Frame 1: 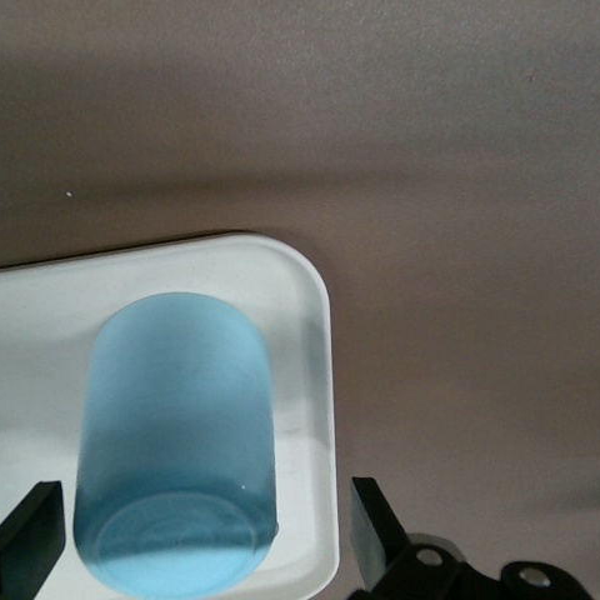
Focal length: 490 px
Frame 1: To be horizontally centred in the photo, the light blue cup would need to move right.
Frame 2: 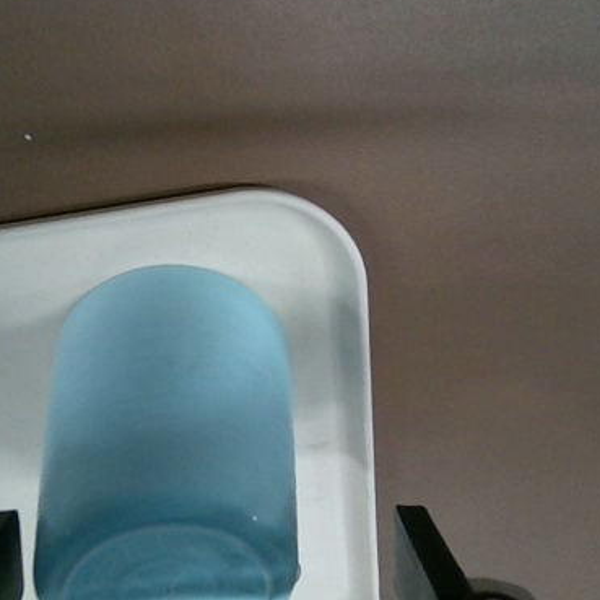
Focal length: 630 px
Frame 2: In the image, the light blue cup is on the left.
